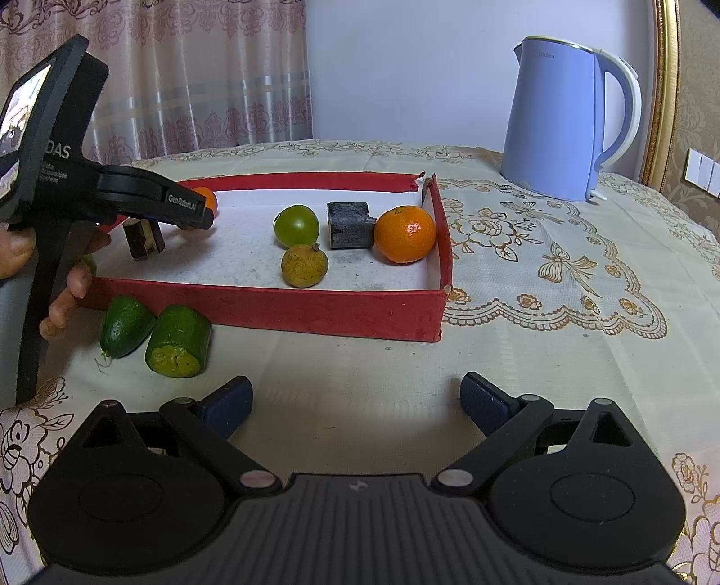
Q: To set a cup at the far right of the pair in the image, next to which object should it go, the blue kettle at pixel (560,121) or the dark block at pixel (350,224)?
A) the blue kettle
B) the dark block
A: A)
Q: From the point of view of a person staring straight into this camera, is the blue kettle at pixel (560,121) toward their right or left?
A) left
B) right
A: A)
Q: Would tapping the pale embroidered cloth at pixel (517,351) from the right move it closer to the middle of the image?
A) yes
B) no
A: A)
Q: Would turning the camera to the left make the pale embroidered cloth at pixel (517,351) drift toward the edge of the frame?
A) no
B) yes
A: B)
